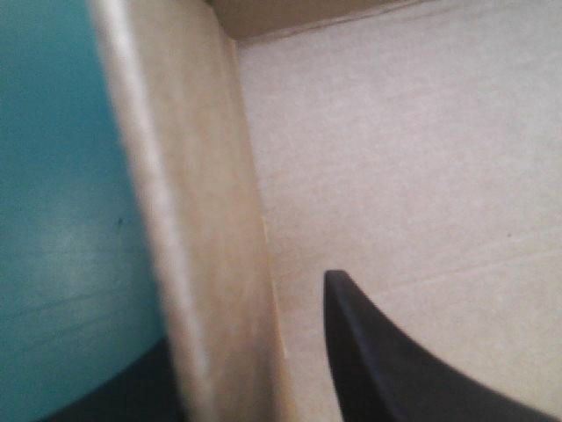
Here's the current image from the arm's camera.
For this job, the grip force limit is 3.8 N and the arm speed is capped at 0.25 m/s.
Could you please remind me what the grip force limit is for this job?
The grip force limit is 3.8 N.
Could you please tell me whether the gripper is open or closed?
It looks open.
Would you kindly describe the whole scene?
This is a close, slightly blurry view over the edge of a cardboard box, with its plain, pale brown inside on the right. A teal surface lies outside the box on the left. Dark gripper fingertips reach in from the bottom of the photo, on either side of the box wall.
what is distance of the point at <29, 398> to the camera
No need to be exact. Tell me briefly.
The point at <29, 398> appears at a camera distance of 168 mm.
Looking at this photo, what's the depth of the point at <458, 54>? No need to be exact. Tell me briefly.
Measured from the camera, the point at <458, 54> is 152 mm away.
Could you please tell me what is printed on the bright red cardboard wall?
The cardboard is plain brown, not red.
